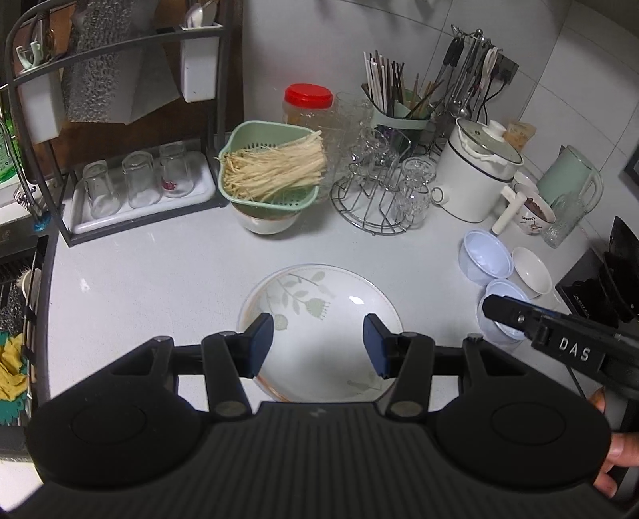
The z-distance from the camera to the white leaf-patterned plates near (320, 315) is 15 in.
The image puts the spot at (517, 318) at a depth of 7 in.
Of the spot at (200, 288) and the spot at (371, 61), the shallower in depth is the spot at (200, 288).
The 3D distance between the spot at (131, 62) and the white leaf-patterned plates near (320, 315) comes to 16 in.
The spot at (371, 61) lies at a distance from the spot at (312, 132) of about 8 in.
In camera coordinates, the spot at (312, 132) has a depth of 17 in.
